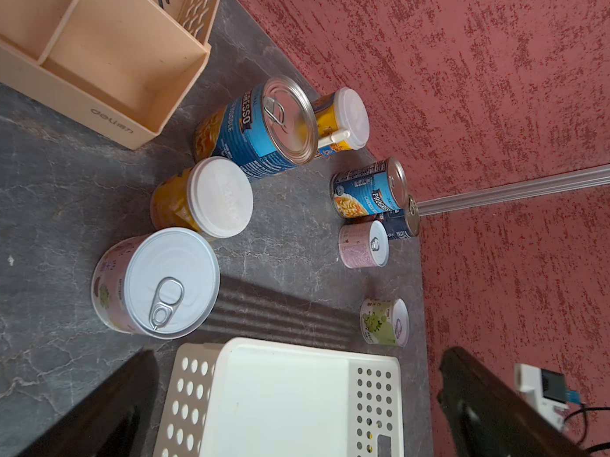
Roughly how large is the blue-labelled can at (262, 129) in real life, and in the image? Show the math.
Real size ≈ 13.5 cm
Endpoints: (195, 155), (313, 111)
Size in pixels = √((313 − 195)² + (155 − 111)²) = 126 px
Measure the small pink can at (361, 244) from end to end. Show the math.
Real size ≈ 9.0 cm
Endpoints: (339, 245), (388, 243)
Size in pixels = √((388 − 339)² + (245 − 243)²) = 49 px
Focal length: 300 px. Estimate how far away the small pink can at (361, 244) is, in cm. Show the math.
Depth = focal length × real size ÷ size in pixels = 300 × 9.0 ÷ 49 = 55.1 cm
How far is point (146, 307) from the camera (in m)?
0.202
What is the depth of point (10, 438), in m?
0.182
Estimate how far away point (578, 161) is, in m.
0.725
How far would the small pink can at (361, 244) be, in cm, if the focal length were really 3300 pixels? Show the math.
Depth = focal length × real size ÷ size in pixels = 3300 × 9.0 ÷ 49 = 606.1 cm
